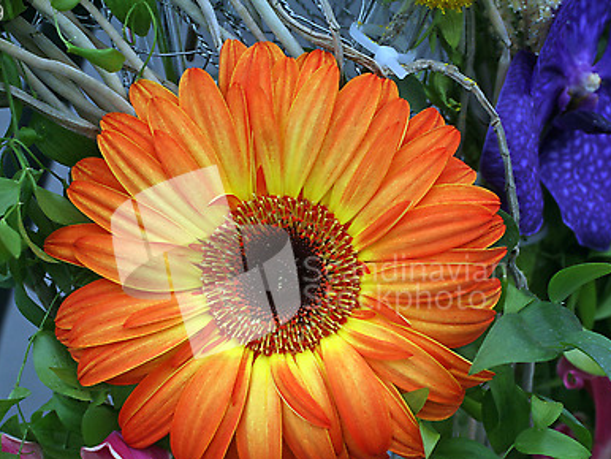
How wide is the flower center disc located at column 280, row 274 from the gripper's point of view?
Around 3.6 cm
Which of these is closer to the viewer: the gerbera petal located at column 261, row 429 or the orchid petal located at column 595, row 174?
The gerbera petal
